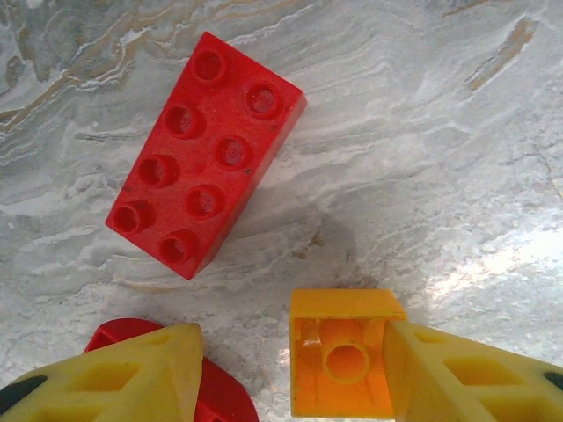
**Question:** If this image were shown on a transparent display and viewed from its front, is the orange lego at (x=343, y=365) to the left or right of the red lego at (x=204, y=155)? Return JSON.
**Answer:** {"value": "right"}

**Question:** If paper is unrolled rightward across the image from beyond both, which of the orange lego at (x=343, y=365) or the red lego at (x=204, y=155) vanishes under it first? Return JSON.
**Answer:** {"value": "the red lego"}

